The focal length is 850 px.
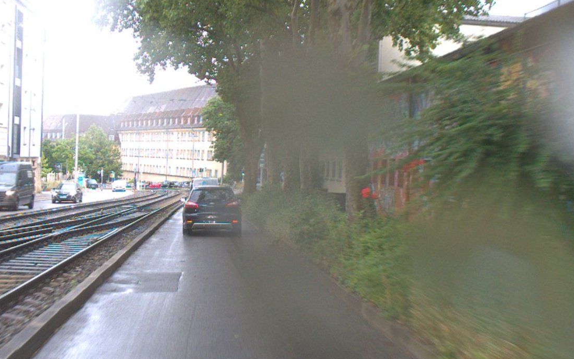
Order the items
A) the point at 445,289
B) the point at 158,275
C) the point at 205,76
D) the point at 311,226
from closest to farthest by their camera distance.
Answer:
the point at 445,289, the point at 158,275, the point at 311,226, the point at 205,76

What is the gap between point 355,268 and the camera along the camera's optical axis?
12.1m

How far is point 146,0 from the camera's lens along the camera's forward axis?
3187 cm

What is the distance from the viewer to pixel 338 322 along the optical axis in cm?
927

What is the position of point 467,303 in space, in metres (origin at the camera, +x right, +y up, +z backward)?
(1.45, -0.95, -6.92)

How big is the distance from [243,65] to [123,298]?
49513mm

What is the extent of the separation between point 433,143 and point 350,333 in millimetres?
2421

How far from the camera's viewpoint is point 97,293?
11006 millimetres

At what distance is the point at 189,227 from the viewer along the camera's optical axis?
24704 mm

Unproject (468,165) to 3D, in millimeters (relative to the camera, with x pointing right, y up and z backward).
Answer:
(1809, 128, -8582)

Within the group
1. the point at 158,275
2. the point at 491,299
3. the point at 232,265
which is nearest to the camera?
the point at 491,299

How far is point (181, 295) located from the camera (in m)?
11.0

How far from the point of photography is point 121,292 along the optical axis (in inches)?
444

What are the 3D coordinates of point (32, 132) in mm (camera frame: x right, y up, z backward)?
(-23787, 4213, -77810)

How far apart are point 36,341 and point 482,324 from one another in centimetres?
380

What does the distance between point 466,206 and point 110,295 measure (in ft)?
15.4

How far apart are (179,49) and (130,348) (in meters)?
43.8

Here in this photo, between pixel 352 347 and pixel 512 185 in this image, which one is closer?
pixel 352 347

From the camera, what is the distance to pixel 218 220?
2471 centimetres

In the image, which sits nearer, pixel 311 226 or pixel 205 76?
pixel 311 226

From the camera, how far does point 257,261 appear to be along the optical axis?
15995mm

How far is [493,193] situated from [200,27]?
44.0 m

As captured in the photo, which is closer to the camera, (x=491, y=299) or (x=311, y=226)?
(x=491, y=299)
